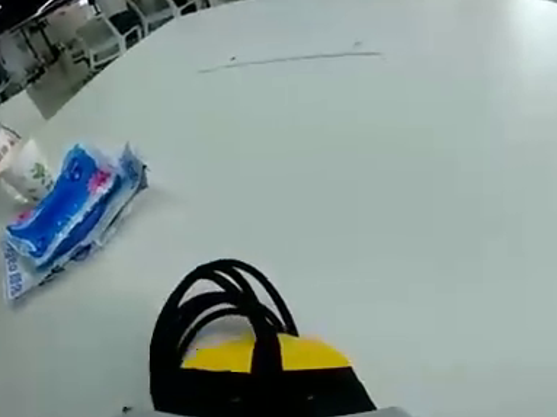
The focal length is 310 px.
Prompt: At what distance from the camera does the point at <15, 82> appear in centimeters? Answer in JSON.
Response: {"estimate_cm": 343.4}

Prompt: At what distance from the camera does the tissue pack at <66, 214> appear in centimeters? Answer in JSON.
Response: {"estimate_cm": 25.7}

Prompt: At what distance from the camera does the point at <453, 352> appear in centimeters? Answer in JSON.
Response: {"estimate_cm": 13.2}

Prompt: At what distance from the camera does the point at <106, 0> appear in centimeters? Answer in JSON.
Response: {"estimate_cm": 241.9}

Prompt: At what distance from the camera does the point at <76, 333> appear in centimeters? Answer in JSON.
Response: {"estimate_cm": 18.7}

